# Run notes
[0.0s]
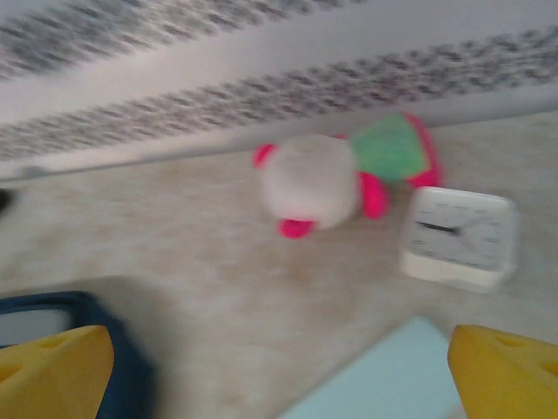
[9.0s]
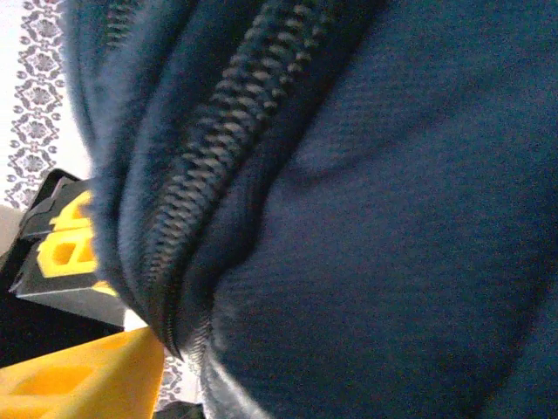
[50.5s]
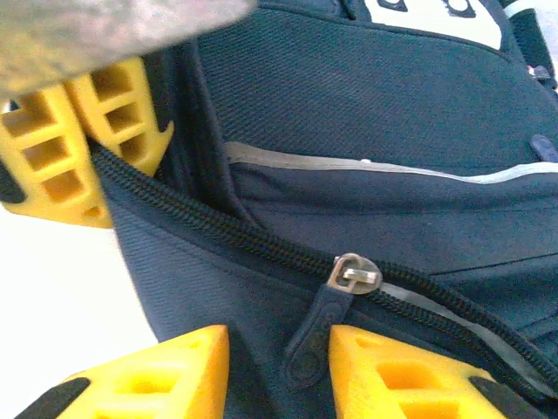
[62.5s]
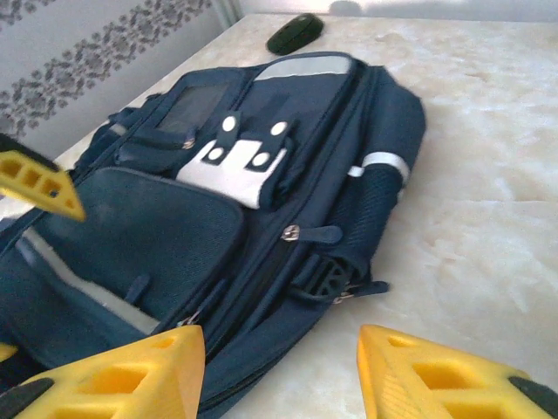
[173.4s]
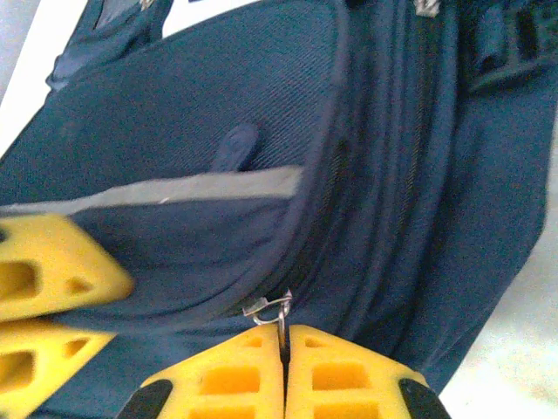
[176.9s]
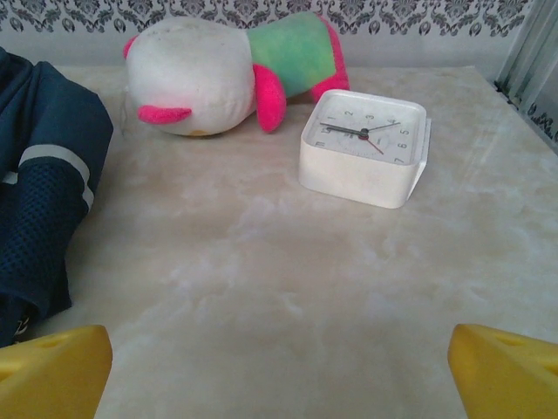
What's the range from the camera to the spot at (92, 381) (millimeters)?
85 mm
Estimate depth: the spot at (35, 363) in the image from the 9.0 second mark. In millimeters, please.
69 mm
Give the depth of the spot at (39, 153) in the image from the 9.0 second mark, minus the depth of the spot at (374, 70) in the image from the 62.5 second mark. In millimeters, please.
282 mm
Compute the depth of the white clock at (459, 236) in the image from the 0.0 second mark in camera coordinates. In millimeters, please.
315 mm
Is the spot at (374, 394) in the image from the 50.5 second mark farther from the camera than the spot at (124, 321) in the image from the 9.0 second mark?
no
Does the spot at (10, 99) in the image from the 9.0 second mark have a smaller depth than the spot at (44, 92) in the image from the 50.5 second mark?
no
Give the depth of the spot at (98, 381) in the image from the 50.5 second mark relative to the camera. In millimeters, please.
63 mm
